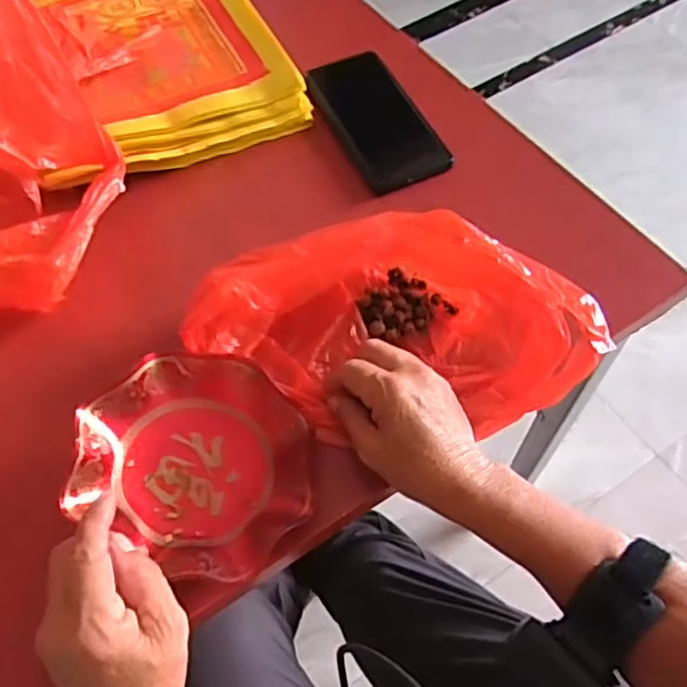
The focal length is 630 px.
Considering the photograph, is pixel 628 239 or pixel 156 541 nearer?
pixel 156 541

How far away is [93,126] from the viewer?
47.8 centimetres

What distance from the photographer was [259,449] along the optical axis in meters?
0.407

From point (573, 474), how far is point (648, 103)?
2.740 ft

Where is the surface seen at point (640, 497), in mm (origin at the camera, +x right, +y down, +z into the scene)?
(442, 229, 921)

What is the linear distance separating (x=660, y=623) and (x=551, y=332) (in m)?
0.190

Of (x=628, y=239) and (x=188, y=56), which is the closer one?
(x=628, y=239)

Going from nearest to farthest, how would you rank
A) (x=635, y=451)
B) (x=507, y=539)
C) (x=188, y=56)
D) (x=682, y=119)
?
(x=507, y=539), (x=188, y=56), (x=635, y=451), (x=682, y=119)

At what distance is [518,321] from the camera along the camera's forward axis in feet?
1.423

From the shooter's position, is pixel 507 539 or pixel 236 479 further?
pixel 236 479

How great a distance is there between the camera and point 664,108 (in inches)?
52.82

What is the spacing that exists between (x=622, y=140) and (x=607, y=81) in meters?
0.178

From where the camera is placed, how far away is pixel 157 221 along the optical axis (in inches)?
20.39

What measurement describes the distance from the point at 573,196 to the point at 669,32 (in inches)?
50.36

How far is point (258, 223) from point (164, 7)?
262mm

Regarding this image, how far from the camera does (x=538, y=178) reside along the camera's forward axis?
0.531 meters

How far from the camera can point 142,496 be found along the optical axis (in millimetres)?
382

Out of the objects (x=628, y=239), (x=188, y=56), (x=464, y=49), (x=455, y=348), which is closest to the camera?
(x=455, y=348)

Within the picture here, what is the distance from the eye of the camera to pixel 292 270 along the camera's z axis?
0.423 metres

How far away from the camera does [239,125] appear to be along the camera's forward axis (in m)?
0.550

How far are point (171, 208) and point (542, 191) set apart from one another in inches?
12.09

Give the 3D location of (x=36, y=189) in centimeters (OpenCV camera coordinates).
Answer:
(-23.2, -11.6, 48.8)

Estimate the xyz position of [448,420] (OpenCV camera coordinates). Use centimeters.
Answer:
(6.3, 4.6, 37.4)
